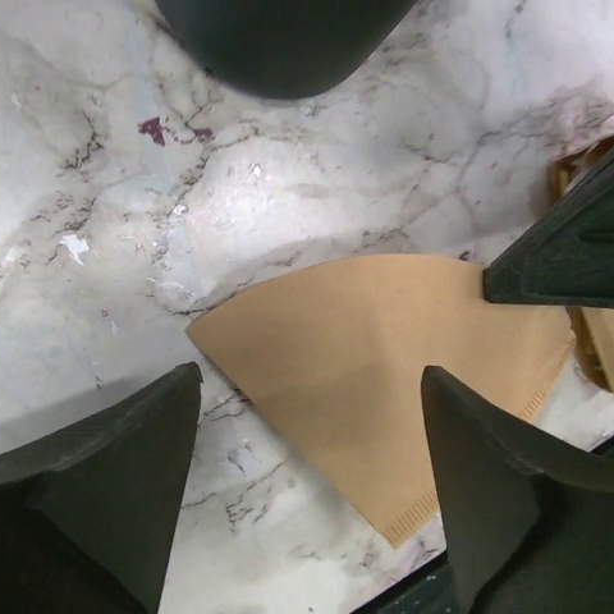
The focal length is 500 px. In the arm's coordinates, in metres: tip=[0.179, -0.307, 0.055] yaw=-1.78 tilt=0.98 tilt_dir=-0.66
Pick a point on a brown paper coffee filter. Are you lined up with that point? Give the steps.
Brown paper coffee filter: pixel (326, 344)
Going straight down, the gripper lands at: (257, 363)
Offset right in the image ≈ 0.023 m
Offset up in the image ≈ 0.007 m
Image right, in the arm's axes = (cos(yaw), sin(yaw)) = (cos(-1.78), sin(-1.78)) = (-0.208, -0.978)
Image up, in the arm's axes = (-sin(yaw), cos(yaw)) = (0.978, -0.208)
Move = offset right * image right + offset up * image up = 0.023 * (-0.208, -0.978) + 0.007 * (0.978, -0.208) = (0.002, -0.024) m
Target = tip + move = (0.179, -0.307) + (0.002, -0.024) = (0.181, -0.331) m
Distance to move = sqrt(0.002^2 + (-0.024)^2) = 0.024 m
Lined up (within 0.02 m)? 0.024 >= 0.02, so no
